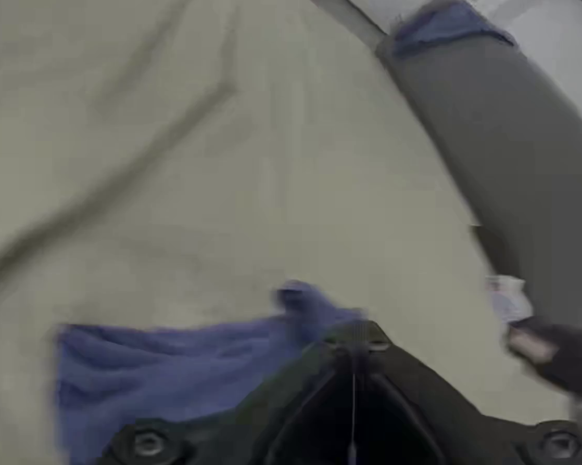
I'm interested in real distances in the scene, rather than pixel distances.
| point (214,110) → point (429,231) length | 46.7 centimetres |
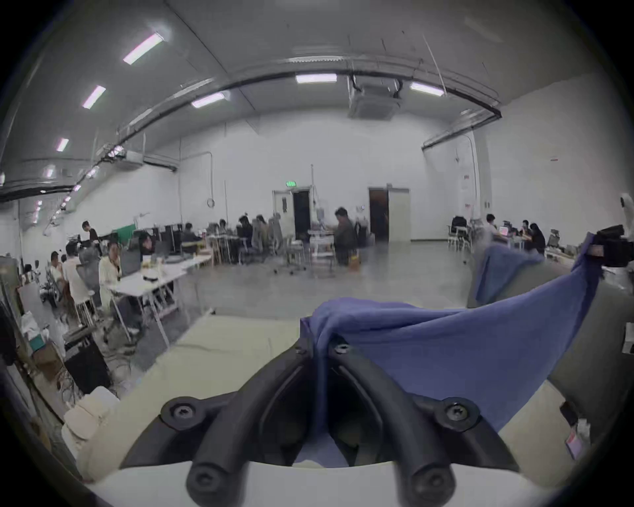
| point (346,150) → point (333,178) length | 117.5 centimetres |
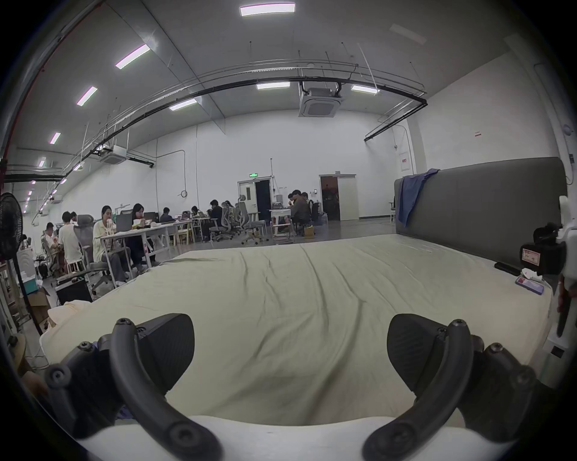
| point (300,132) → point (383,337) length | 789.4 centimetres |
